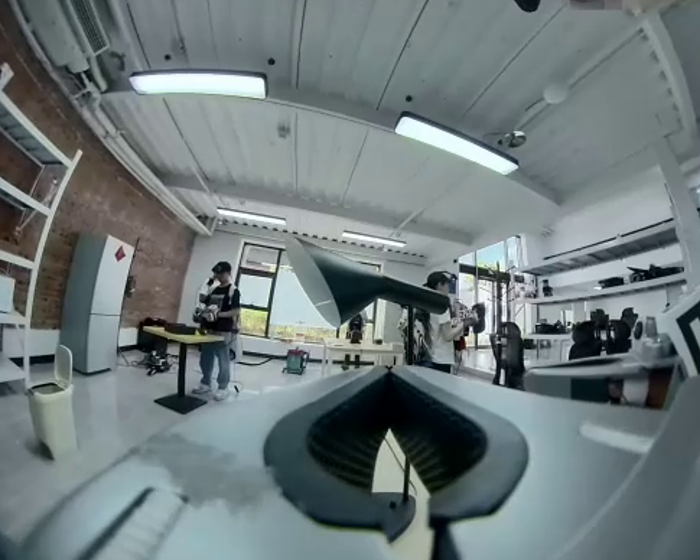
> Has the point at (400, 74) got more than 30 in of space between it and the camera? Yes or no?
yes
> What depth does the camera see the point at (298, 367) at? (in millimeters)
3470 mm
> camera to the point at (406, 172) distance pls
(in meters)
2.156 m
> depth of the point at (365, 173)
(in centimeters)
230.2 cm
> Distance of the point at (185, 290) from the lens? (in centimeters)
387.6 cm
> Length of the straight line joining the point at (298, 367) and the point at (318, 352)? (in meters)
1.045 m
